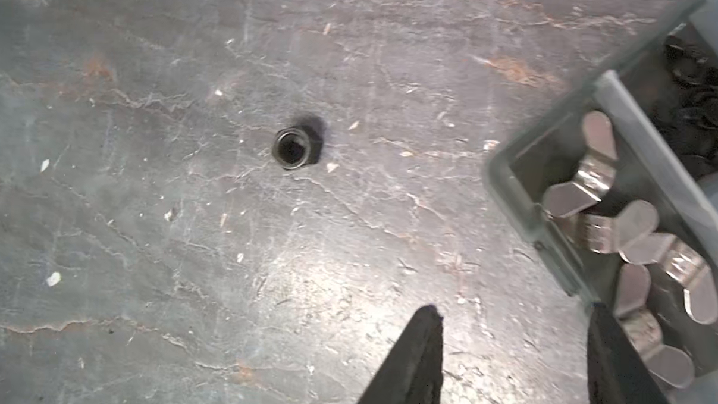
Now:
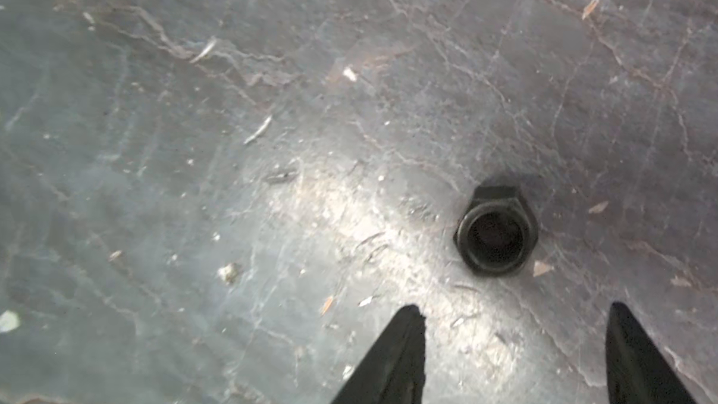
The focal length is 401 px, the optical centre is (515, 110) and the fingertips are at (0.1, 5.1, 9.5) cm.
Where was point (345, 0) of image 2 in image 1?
[212, 58]
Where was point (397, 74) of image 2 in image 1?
[241, 86]
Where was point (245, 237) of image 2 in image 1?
[176, 193]
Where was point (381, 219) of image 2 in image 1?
[244, 163]
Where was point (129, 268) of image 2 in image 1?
[118, 228]
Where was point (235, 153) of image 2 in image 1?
[167, 148]
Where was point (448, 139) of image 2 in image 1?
[271, 111]
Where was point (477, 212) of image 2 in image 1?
[279, 140]
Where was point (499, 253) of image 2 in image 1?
[297, 157]
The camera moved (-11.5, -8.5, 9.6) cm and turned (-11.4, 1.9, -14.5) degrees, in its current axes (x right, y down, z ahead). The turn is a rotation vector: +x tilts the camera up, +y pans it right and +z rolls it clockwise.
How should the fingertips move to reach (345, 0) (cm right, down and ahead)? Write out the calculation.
In image 1: (212, 58)
Lens distortion: small
Without the rotation = (212, 58) rotated by (11.4, -1.9, 14.5) degrees = (204, -114)
Parallax in x = 204 - 345 = -141 px
Pixels from centre = 204 - 515 = -311 px
Depth = (focal length * move right - pixels from centre * move ahead) / parallax = (401 * (-11.5) - (-311) * 9.6) / (-141) = (-4611.5 - (-2985.6)) / (-141) = -1625.9 / (-141) = 11.5 cm
Right of the camera ~ -4.9 cm
Down from the camera ~ -2.9 cm
From the fingertips = (right, down, depth) - fingertips = (-4.9, -2.9, 11.5) - (0.1, 5.1, 9.5) = (-5.0, -8.0, 2.0) cm
Between the fingers? no
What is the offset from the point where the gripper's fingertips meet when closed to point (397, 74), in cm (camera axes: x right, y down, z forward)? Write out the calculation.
In image 1: (241, 86)
Lens distortion: small
Without the rotation = (241, 86) rotated by (11.4, -1.9, 14.5) degrees = (233, -73)
Parallax in x = 233 - 397 = -164 px
Pixels from centre = 233 - 515 = -282 px
Depth = (focal length * move right - pixels from centre * move ahead) / parallax = (401 * (-11.5) - (-282) * 9.6) / (-164) = (-4611.5 - (-2707.2)) / (-164) = -1904.3 / (-164) = 11.6 cm
Right of the camera = (x - centre x) * depth / focal length = (397 - 515) * 11.6 / 401 = -3.4 cm
Down from the camera = (y - centre y) * depth / focal length = (74 - 110) * 11.6 / 401 = -1.0 cm
From the fingertips = (right, down, depth) - fingertips = (-3.4, -1.0, 11.6) - (0.1, 5.1, 9.5) = (-3.5, -6.1, 2.1) cm
Between the fingers? no
